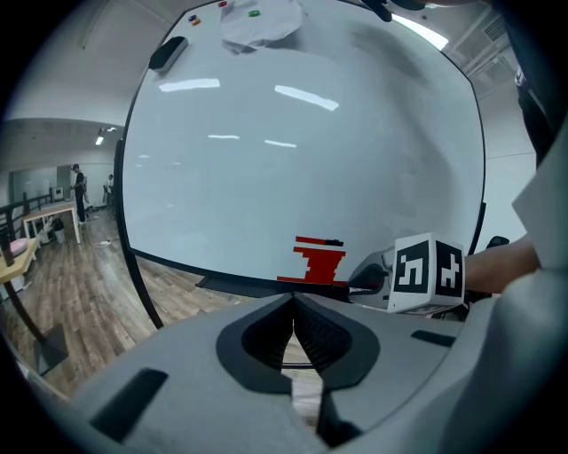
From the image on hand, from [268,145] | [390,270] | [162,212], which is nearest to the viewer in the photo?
[390,270]

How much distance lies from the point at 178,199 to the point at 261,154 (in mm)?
191

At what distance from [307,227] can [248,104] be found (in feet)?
0.82

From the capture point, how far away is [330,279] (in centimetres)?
26.8

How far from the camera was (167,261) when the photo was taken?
0.26 m

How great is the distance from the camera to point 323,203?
22.9cm

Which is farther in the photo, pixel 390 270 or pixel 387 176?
pixel 387 176

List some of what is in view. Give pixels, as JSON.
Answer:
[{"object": "eraser", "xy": [167, 54]}]

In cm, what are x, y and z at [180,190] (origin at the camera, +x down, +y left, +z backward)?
(-7.4, 21.6, -22.3)

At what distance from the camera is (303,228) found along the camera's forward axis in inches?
9.48

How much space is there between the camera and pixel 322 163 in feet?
0.69

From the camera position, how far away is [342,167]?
8.36 inches

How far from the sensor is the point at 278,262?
0.26m

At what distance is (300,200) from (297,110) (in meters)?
0.16

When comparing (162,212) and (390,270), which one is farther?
(162,212)

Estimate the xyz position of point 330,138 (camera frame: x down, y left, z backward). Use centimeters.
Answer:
(-15.1, -7.3, -20.0)

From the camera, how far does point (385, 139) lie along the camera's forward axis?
0.20 metres

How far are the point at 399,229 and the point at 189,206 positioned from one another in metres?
0.44
